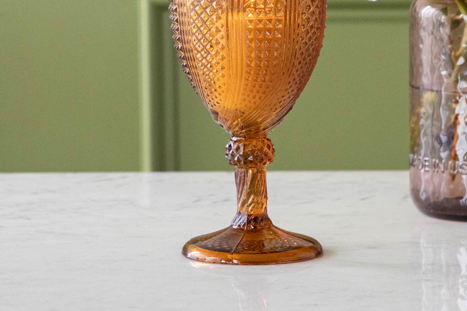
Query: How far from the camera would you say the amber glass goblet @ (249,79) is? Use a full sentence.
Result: The range from the camera to the amber glass goblet @ (249,79) is 72.1 centimeters.
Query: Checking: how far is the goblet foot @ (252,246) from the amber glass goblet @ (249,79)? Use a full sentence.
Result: The real-world distance between the goblet foot @ (252,246) and the amber glass goblet @ (249,79) is approximately 9.6 centimeters.
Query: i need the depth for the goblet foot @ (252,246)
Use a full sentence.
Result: The goblet foot @ (252,246) has a depth from the camera of 73.5 centimeters.
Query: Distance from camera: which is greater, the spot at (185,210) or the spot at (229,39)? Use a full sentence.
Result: Depth comparison of the spot at (185,210) and the spot at (229,39): the farther is the spot at (185,210).
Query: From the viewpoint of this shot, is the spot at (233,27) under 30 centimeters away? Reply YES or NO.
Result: NO
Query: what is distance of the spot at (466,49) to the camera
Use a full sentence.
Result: Looking through the camera, the spot at (466,49) is about 81.3 centimeters away.
